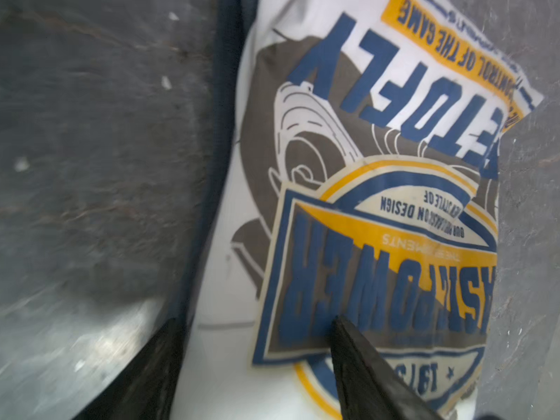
In camera coordinates, the round navy-yellow badge located at (376, 273) has a depth of 112 mm.
The depth at the surface at (147, 70) is 87 mm.
Seen from the camera, the surface at (440, 385) lies at a depth of 135 mm.
Looking through the camera, the surface at (405, 114) is about 116 mm away.
Between the round navy-yellow badge located at (376, 273) and the surface at (71, 375), the distance is 137 mm.
